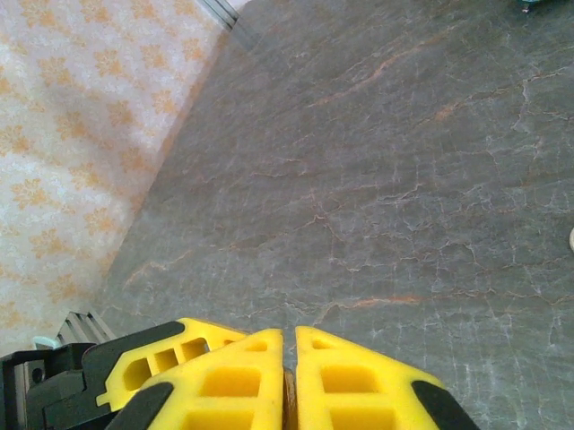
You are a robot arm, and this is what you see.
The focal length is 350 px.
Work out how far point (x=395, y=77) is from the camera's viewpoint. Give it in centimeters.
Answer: Its depth is about 37 cm.
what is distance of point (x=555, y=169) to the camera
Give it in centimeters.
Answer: It's about 23 cm away.
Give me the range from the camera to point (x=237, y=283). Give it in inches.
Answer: Close to 15 in.
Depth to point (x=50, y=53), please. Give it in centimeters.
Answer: I'd estimate 61 cm.
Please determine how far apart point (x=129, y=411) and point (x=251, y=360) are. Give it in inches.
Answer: I'd say 1 in.
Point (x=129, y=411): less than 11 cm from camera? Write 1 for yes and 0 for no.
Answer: 1
